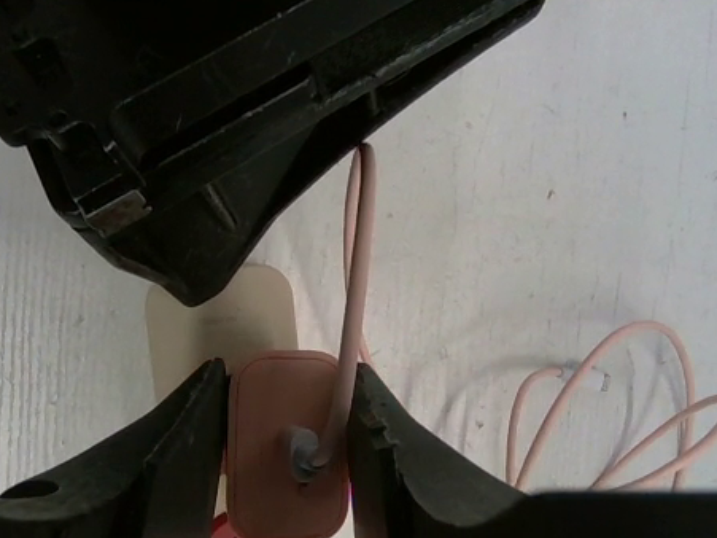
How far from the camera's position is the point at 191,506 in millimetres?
103

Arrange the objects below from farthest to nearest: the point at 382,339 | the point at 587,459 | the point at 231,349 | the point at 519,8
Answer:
1. the point at 587,459
2. the point at 382,339
3. the point at 231,349
4. the point at 519,8

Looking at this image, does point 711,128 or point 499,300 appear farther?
point 711,128

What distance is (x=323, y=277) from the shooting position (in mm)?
226

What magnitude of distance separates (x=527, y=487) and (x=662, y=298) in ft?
0.32

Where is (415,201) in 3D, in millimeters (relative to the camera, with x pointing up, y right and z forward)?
(25, 21, 237)

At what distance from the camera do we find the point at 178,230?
142mm

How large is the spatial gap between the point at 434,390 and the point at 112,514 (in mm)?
185

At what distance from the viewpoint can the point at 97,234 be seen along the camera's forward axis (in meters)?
0.11

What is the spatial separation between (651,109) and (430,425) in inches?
6.25

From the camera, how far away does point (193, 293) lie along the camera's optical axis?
169 millimetres

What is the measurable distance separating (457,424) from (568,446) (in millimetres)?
51

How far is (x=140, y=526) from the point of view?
7.3cm

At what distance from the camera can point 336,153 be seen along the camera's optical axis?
0.466ft

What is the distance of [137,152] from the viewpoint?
9.4 cm

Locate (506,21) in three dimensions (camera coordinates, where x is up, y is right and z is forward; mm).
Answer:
(47, 28, 124)

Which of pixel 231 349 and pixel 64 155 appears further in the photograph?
pixel 231 349

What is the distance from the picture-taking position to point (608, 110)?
26.2 cm

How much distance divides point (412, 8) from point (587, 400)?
195 millimetres

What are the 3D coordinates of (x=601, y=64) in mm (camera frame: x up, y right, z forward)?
(82, 97, 261)

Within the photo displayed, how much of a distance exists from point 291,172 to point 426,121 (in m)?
0.10

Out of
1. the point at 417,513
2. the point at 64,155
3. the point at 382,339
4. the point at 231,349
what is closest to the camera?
the point at 417,513

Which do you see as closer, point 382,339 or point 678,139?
point 382,339
